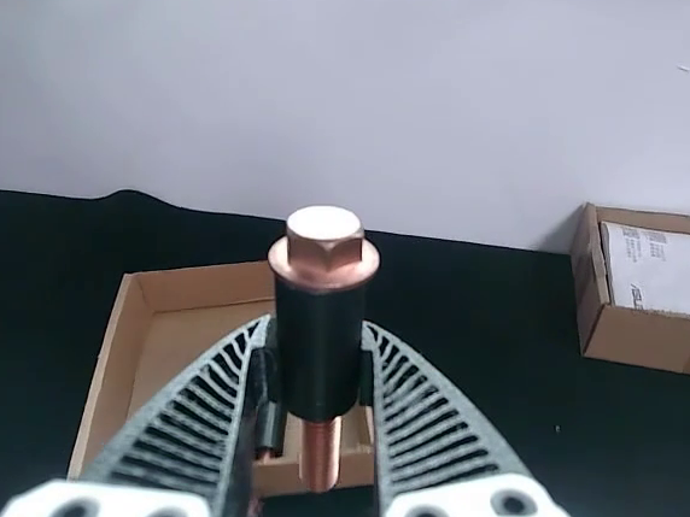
Operator: Find the distance between point 428,92 and the camera. Answer in centimeters.
Robot: 38.7
Operator: How much more depth does point 490,310 have than point 226,358? Answer in centimeters.
Robot: 29.1
Operator: What's the extra depth of point 141,178 beyond the black sleeve at 319,341? Answer in centimeters.
Robot: 37.2
Operator: Let me know the depth of point 580,258. Answer in centimeters.
Robot: 40.4
